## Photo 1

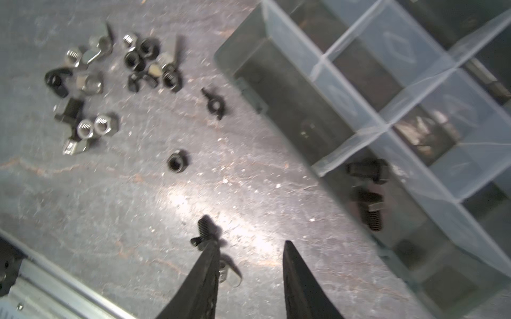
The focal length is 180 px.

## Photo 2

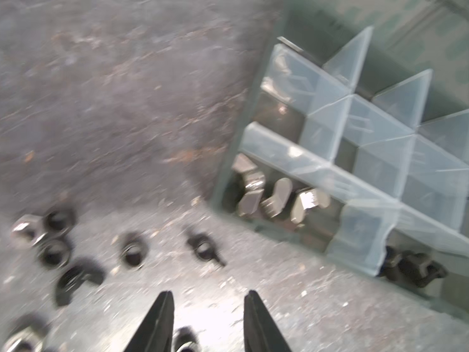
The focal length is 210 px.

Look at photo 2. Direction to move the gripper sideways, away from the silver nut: right.
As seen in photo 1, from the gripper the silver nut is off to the left.
